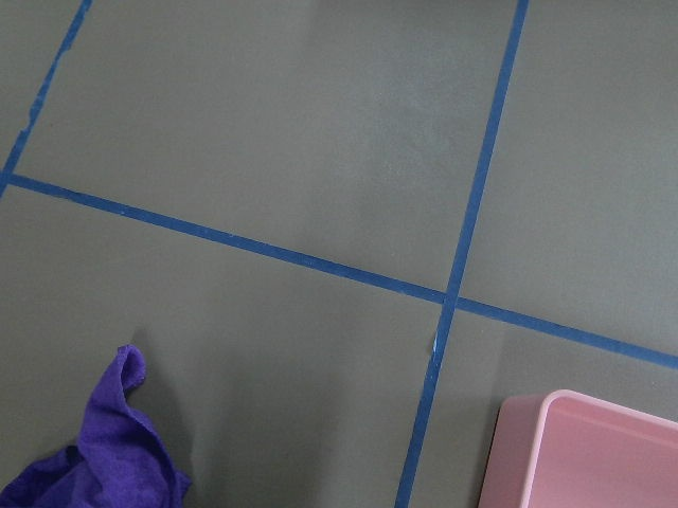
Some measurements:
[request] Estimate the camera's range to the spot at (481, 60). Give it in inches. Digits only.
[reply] 17.4
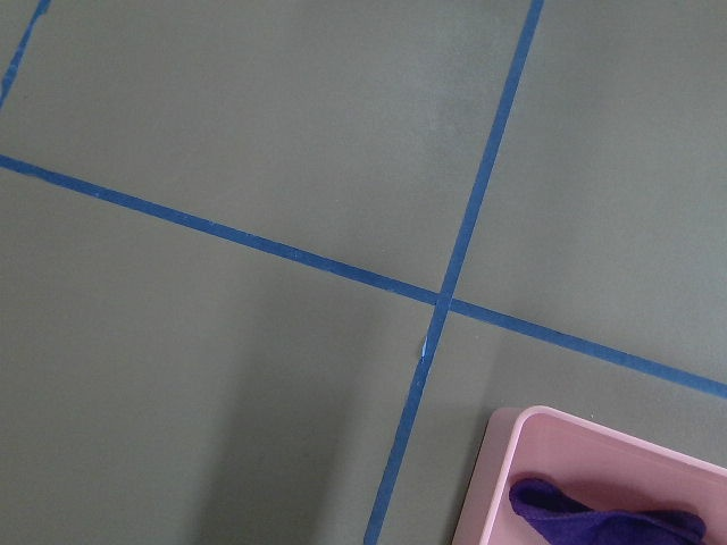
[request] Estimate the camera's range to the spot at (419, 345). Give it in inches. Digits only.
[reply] 15.3
